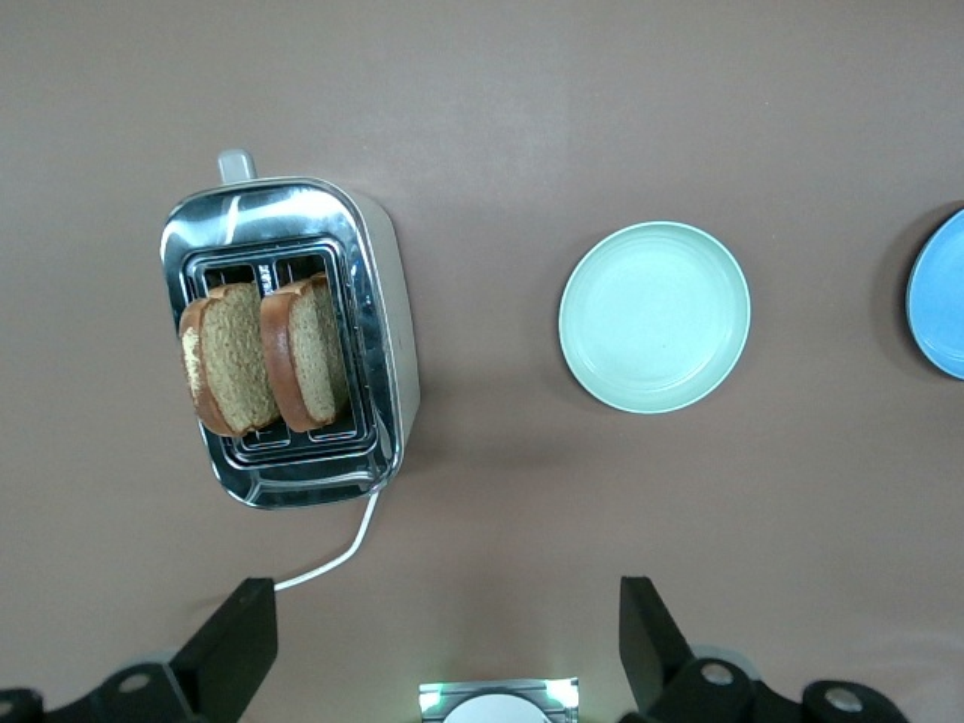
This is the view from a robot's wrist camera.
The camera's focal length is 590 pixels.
how wide is the plate at [654, 309], more than 370 mm?
No.
How far does the camera sit from the toast slice at [222, 353]? A rough figure will do.
The toast slice at [222, 353] is at a depth of 404 mm.
The toaster at [265, 232] and the plate at [654, 309]: which of them is farther from the lens?
Measured from the camera, the farther of the toaster at [265, 232] and the plate at [654, 309] is the plate.
